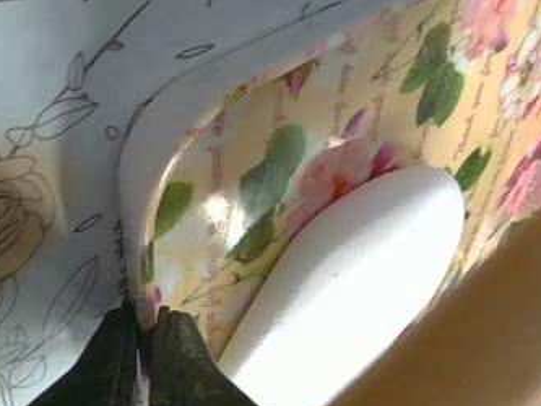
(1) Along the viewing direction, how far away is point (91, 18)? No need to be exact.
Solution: roughly 4 inches
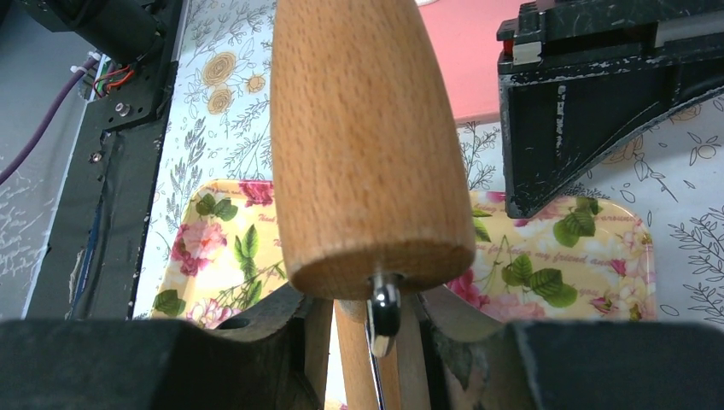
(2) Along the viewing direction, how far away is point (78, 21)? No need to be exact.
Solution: roughly 13 inches
